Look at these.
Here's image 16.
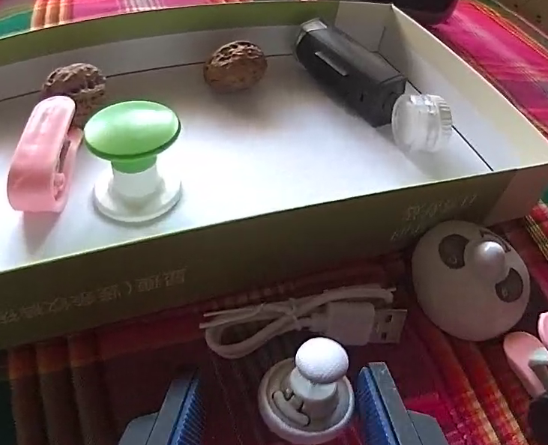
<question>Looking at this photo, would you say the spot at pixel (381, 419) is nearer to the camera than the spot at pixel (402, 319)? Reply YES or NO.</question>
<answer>YES</answer>
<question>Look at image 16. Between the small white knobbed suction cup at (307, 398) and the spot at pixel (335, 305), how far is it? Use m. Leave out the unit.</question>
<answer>0.033</answer>
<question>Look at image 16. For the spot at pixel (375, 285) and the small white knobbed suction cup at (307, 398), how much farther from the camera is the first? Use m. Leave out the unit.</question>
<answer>0.035</answer>
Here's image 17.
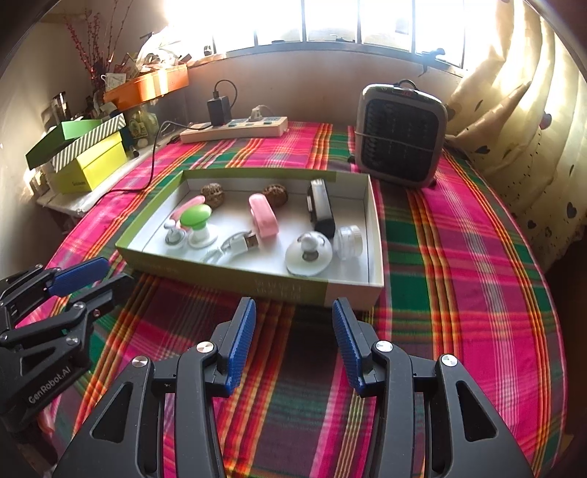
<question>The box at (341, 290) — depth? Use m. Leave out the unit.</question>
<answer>0.145</answer>
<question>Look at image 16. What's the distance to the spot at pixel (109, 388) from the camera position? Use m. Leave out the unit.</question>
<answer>0.120</answer>
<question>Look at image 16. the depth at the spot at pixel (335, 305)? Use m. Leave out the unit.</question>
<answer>0.132</answer>
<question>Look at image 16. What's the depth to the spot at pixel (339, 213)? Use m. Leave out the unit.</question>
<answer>0.131</answer>
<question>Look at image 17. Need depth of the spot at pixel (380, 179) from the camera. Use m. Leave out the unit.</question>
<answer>0.285</answer>
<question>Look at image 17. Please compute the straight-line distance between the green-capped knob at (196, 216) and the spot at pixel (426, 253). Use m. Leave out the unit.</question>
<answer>0.226</answer>
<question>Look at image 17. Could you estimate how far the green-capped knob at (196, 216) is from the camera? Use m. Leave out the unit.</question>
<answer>0.198</answer>
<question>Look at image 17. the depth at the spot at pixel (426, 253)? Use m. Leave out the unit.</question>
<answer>0.198</answer>
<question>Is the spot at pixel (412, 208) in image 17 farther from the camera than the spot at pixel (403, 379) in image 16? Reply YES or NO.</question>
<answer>YES</answer>
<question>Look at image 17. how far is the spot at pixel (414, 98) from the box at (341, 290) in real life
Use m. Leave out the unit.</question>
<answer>0.236</answer>
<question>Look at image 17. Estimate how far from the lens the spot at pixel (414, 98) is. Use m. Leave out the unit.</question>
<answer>0.194</answer>
